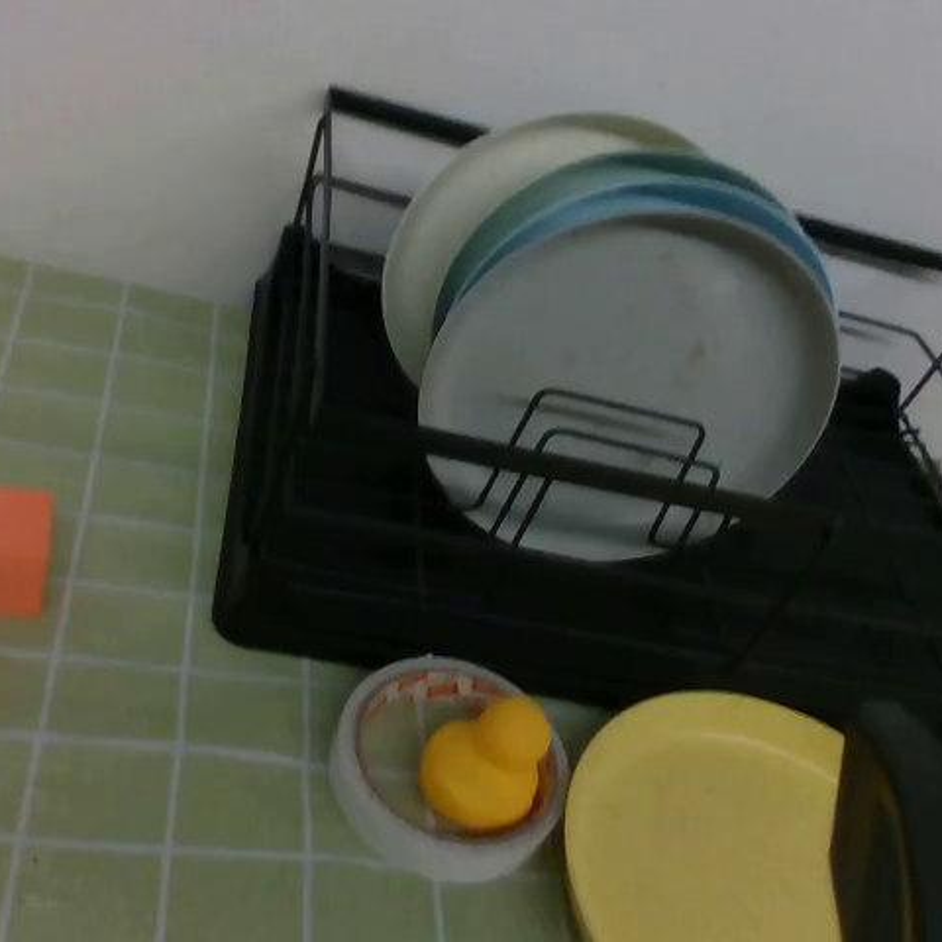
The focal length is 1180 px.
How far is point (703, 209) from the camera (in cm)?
48.7
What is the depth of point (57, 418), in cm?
58.5
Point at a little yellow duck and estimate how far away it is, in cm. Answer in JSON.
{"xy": [477, 764], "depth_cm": 46.5}
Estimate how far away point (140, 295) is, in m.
0.691
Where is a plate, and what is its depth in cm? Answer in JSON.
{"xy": [701, 793], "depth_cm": 52.1}
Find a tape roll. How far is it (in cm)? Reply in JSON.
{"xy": [422, 848], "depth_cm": 44.1}
